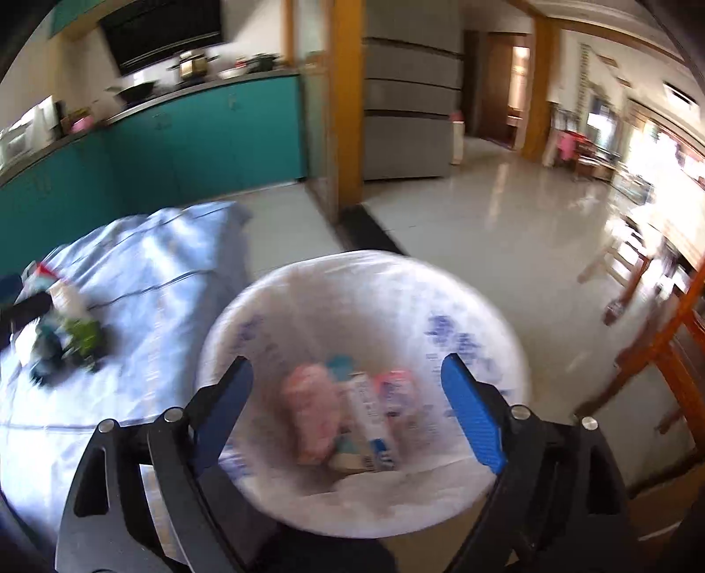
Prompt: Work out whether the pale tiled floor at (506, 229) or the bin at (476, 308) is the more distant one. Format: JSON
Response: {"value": "pale tiled floor"}

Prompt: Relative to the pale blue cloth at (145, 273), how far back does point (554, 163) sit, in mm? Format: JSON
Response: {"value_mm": 2421}

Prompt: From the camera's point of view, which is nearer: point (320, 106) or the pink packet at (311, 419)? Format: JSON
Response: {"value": "pink packet at (311, 419)"}

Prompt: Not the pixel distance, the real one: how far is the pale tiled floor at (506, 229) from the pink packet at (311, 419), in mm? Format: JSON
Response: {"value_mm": 1522}

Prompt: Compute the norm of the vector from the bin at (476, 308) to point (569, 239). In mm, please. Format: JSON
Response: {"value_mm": 1717}

